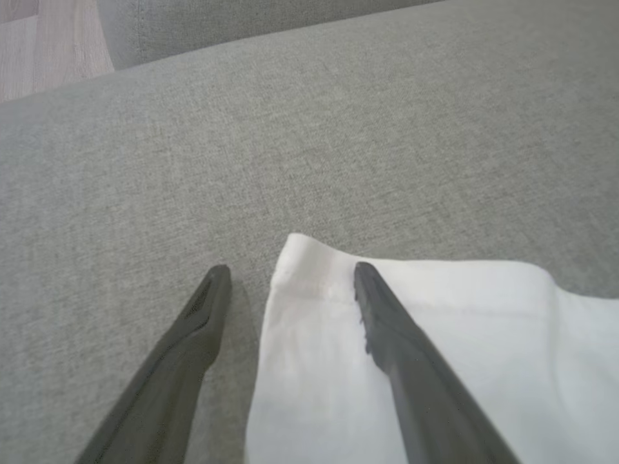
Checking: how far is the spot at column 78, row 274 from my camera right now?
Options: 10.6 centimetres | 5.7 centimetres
10.6 centimetres

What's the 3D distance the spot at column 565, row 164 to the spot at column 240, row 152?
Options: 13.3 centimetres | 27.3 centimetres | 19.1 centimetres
13.3 centimetres

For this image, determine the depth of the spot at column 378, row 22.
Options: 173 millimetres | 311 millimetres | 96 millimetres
173 millimetres

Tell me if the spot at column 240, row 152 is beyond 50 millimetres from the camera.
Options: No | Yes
Yes

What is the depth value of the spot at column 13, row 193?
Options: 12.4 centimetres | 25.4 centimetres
12.4 centimetres

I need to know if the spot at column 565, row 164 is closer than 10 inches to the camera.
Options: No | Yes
Yes

